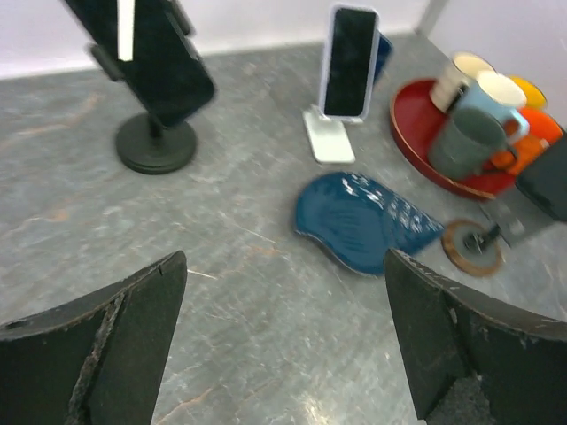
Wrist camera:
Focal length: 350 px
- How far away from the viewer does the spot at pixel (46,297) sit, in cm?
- Around 35.9 cm.
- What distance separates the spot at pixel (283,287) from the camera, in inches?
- Around 16.5 in.
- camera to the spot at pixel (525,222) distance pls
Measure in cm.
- Around 43.5 cm.
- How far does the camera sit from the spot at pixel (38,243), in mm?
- Around 388 mm.
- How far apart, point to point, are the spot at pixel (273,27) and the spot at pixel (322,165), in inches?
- Around 13.7 in.
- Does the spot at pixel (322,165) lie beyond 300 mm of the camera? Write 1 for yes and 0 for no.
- 1
